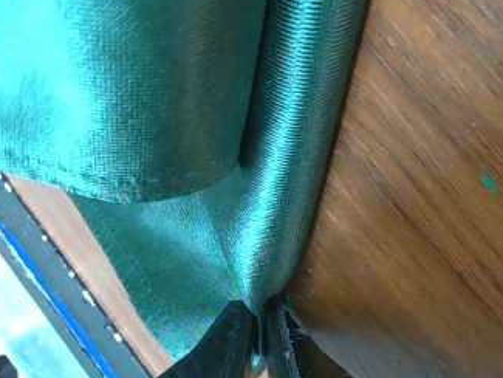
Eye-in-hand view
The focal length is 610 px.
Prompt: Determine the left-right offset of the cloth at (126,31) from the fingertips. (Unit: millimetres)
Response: left: 17 mm

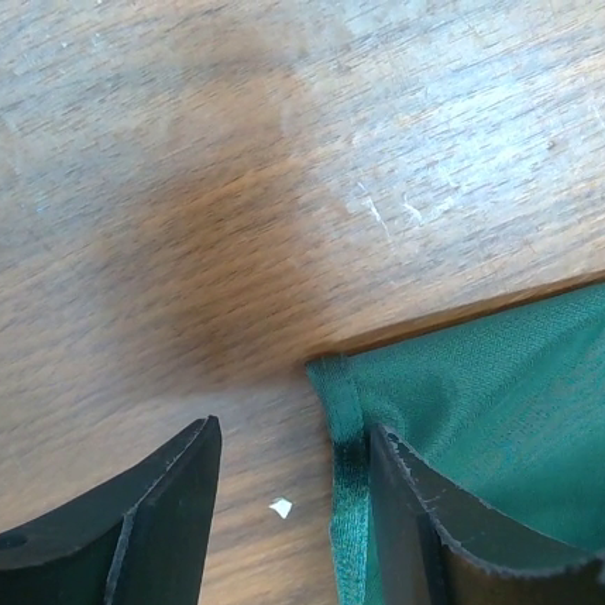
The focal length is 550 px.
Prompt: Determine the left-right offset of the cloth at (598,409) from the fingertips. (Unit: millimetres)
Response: right: 102 mm

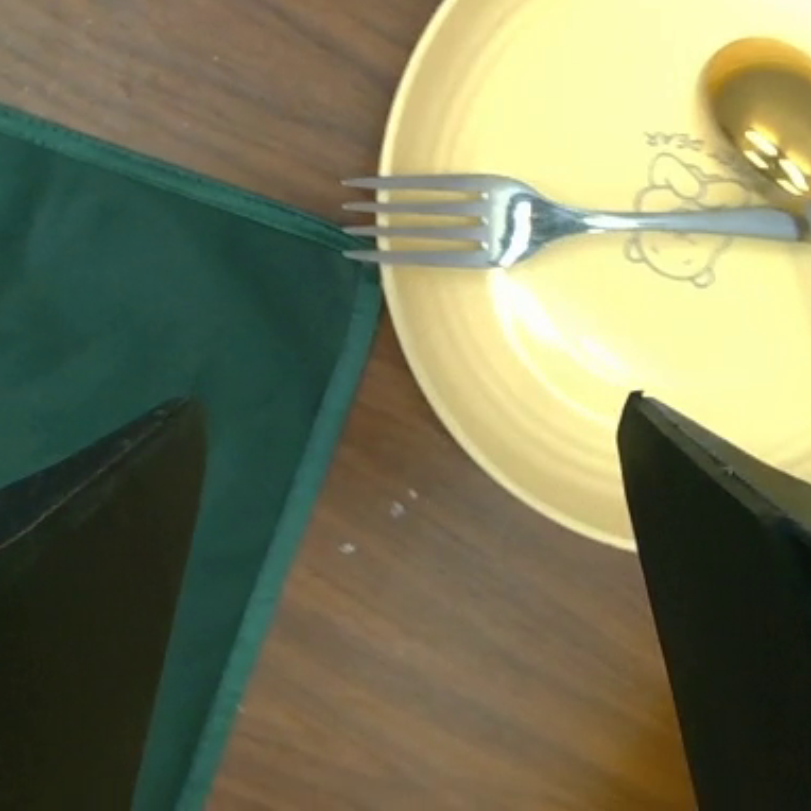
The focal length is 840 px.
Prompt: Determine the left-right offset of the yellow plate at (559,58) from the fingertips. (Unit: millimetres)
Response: right: 43 mm

